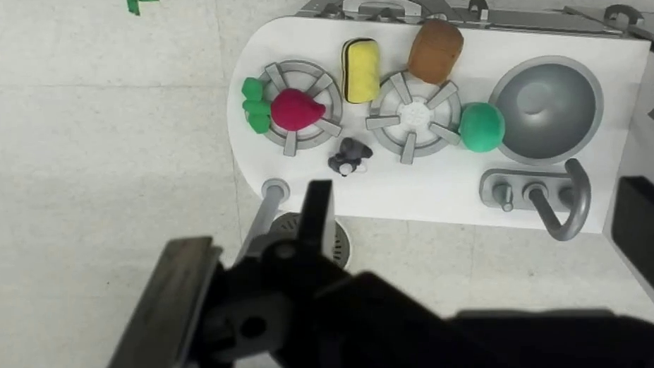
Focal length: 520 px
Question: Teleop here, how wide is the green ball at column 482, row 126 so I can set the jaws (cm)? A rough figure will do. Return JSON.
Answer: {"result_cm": 6}

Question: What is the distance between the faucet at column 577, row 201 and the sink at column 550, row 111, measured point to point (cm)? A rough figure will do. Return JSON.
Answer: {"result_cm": 19}

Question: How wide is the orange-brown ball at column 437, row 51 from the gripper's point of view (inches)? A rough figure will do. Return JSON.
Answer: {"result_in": 2}

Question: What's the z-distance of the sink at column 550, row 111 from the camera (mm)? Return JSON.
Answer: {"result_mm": 743}

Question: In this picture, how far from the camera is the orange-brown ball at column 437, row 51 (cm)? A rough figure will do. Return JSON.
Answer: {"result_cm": 64}

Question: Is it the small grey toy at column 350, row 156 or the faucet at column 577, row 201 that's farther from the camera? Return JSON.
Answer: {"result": "small grey toy"}

